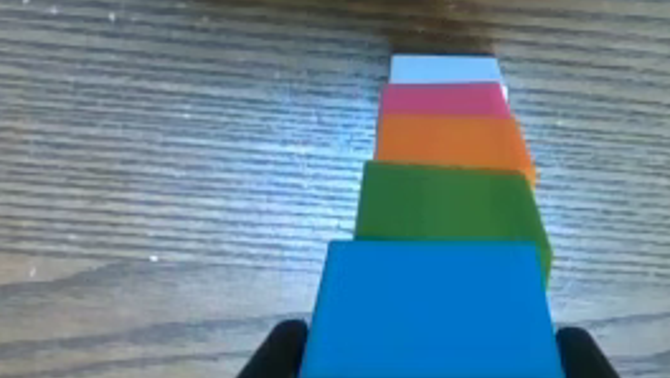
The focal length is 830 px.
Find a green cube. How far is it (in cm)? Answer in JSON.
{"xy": [425, 201], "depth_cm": 12.1}
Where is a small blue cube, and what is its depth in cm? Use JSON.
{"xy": [432, 374], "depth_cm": 8.4}
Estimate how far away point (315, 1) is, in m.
0.200
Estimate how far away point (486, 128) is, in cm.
15.2
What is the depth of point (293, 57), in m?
0.205
